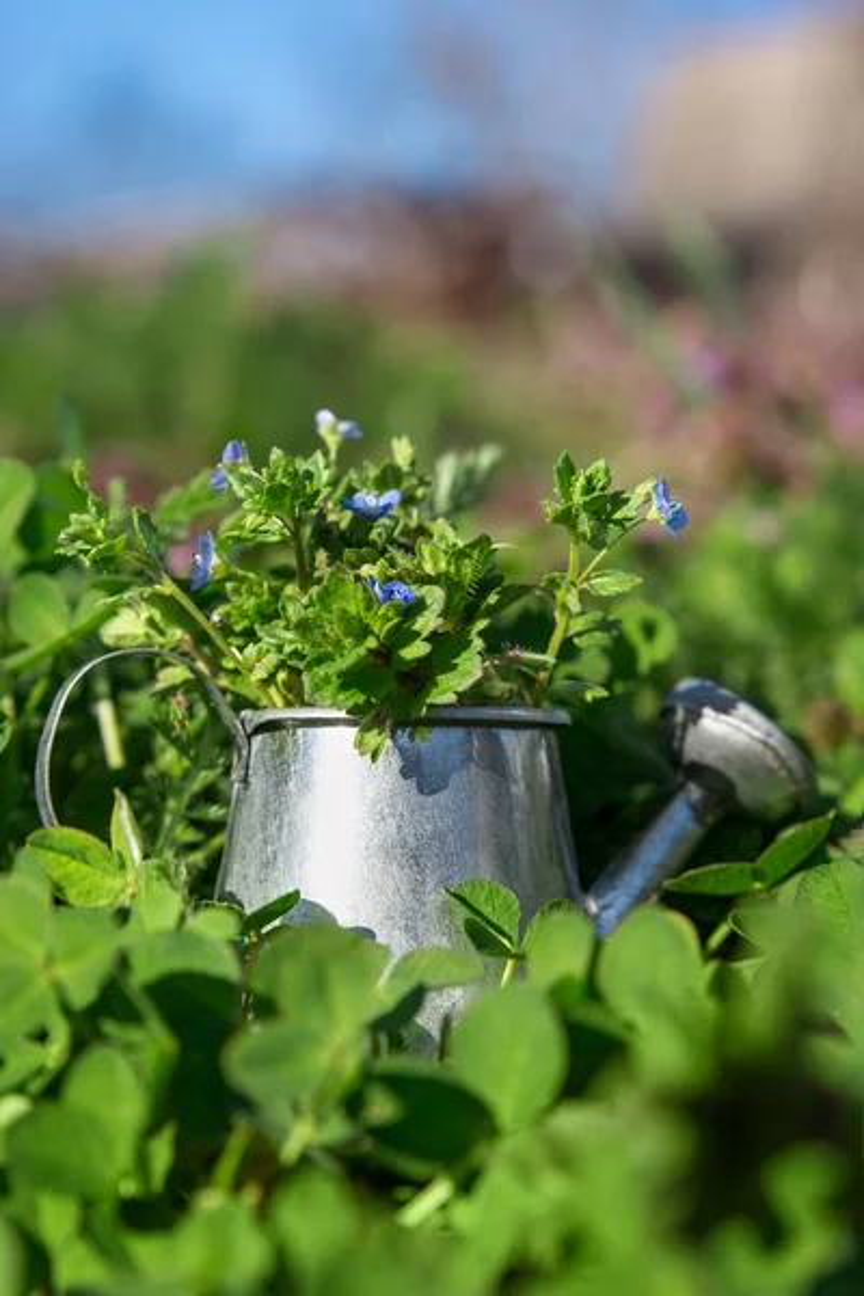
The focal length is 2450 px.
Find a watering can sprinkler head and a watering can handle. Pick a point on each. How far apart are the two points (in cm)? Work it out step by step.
Watering can sprinkler head: at (705, 791), depth ≈ 43.9 cm
Watering can handle: at (65, 698), depth ≈ 41.5 cm
Gap in the image plane ≈ 11.2 cm
Depth gap = 43.9 − 41.5 = 2.4 cm
Total distance = √(gap in the image plane² + depth gap²) = √(11.2² + 2.4²) = 11.5 cm
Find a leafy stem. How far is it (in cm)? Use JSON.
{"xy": [560, 621], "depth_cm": 41.5}
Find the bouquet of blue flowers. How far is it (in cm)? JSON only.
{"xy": [359, 579], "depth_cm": 40.6}
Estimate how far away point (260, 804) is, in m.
0.411
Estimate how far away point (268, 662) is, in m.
0.403
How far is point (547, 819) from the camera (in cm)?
41.3
